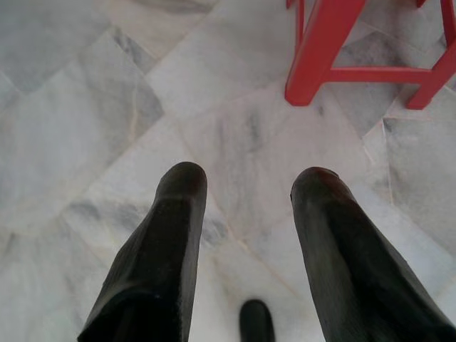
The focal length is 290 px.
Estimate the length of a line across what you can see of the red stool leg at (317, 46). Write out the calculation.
True size ≈ 7.1 cm
Edge pixels: (302, 39), (336, 56)
Apparent size = sqrt((336 - 302)^2 + (56 - 39)^2) = 38 px
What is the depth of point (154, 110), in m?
0.745
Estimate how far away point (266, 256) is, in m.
0.631
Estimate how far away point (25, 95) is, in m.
0.833
